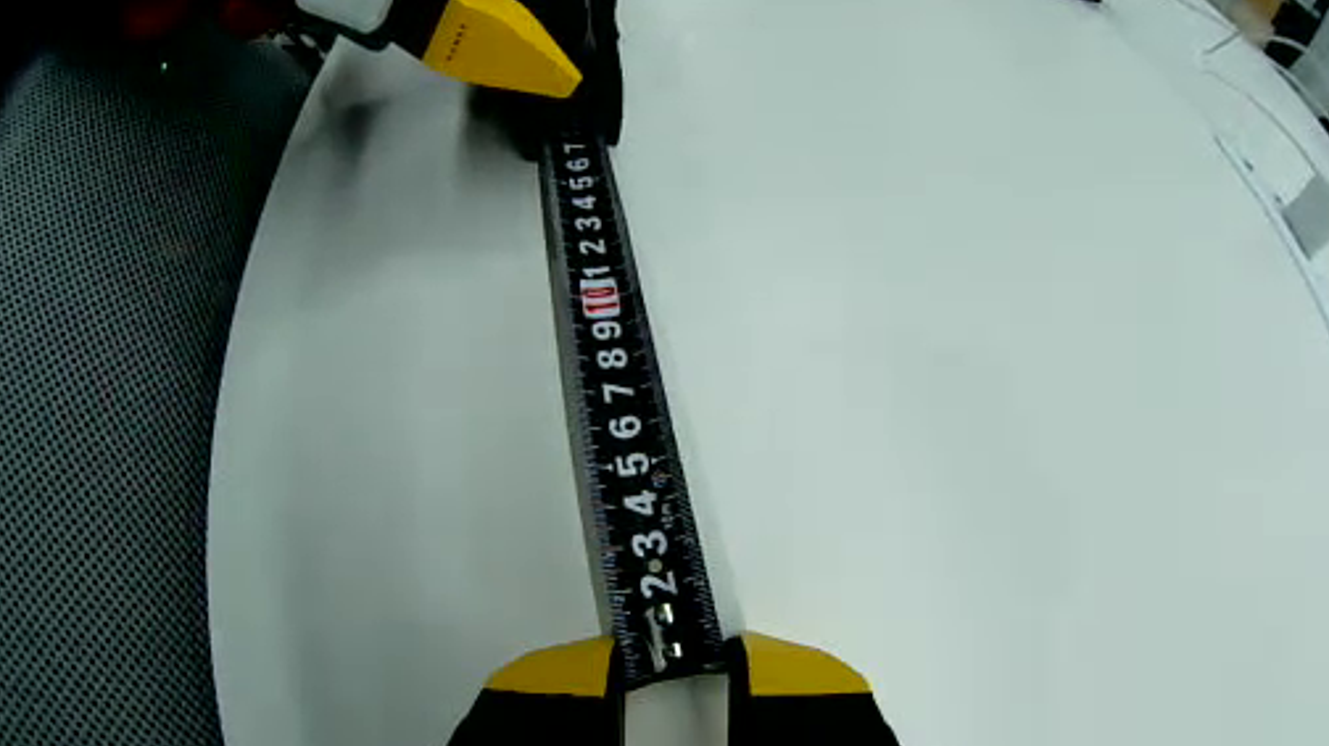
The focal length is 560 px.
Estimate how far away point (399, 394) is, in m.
0.16
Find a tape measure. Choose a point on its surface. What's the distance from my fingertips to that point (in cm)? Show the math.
Where the fingertips would meet: pixel (694, 615), depth ≈ 12.5 cm
Tape measure: pixel (634, 496), depth ≈ 12.0 cm
Forward = object depth - fingertip depth = 12.0 - 12.5 = -0.5 cm
Right of the fingertips ≈ -1.4 cm
Down from the fingertips ≈ -3.2 cm
Total distance = sqrt(forward^2 + right^2 + down^2) = sqrt((-0.5)^2 + (-1.4)^2 + (-3.2)^2) = 3.5 cm
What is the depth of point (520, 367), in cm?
15.8
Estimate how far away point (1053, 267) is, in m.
0.17
